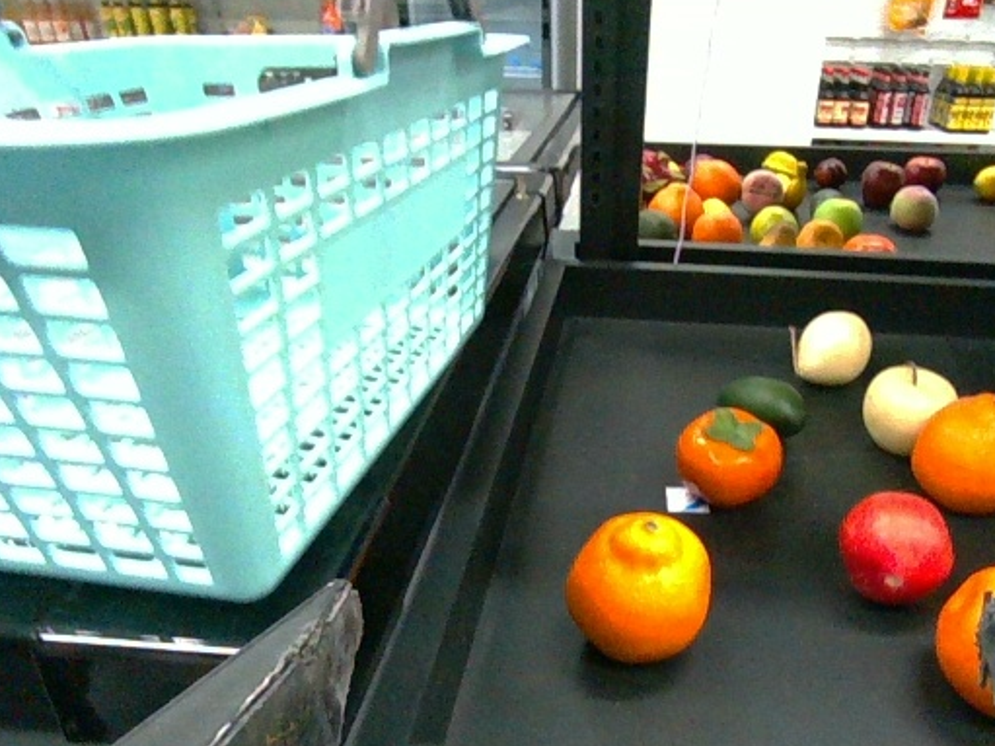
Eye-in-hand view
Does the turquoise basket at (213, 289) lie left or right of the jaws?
left
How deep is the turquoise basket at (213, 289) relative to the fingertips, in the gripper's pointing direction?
15 cm
